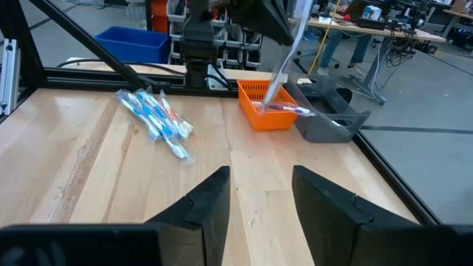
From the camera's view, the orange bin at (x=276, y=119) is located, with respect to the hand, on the right.
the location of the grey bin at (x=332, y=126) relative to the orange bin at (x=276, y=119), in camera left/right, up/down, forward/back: 4.7 inches to the right, 0.6 inches down and 0.3 inches back
